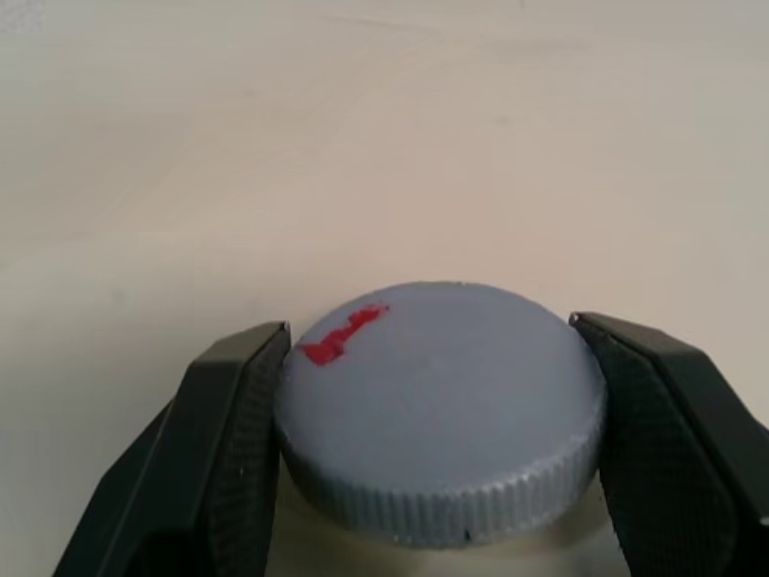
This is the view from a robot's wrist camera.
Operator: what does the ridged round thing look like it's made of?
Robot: It looks like grey plastic.
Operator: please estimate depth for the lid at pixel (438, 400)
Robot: 8.0 cm
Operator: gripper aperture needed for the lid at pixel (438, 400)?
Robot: 4.4 cm
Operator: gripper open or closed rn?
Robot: Partly open, closed around a lid
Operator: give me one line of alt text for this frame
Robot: A round grey lid with a red mark on top sits between two dark gripper fingers over a pale surface.
